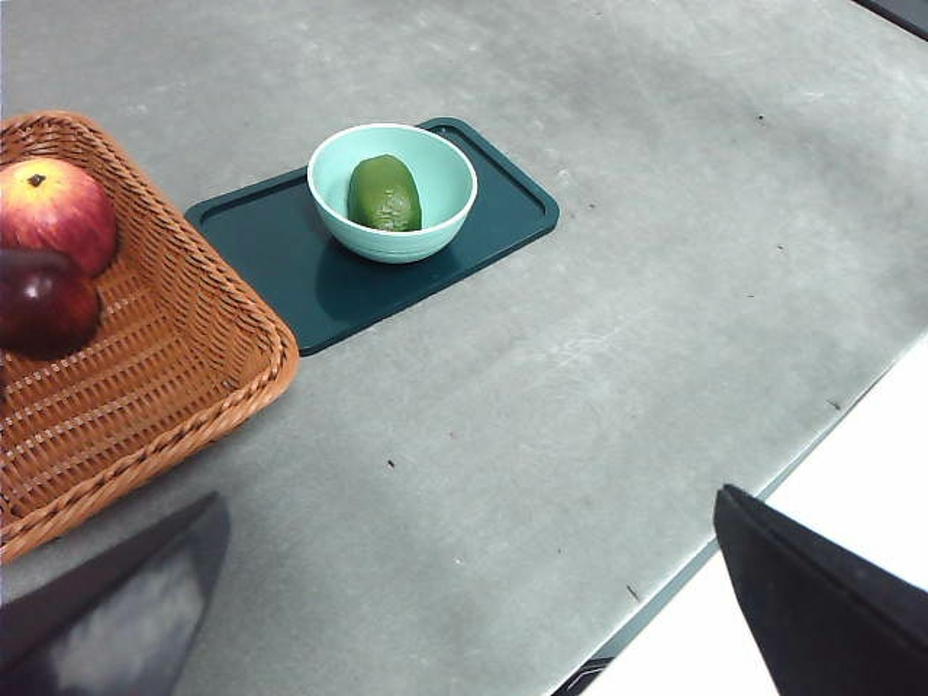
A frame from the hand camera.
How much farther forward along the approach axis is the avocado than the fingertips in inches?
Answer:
Around 15.0 in.
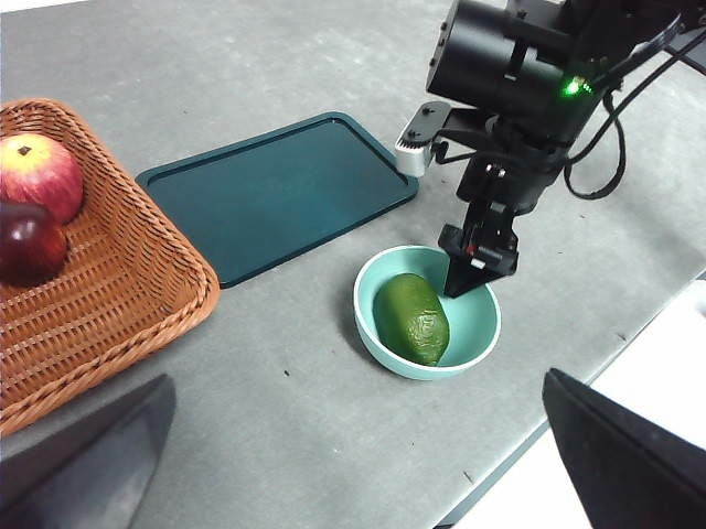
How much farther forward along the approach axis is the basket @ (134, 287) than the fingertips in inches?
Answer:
Around 11.0 in.
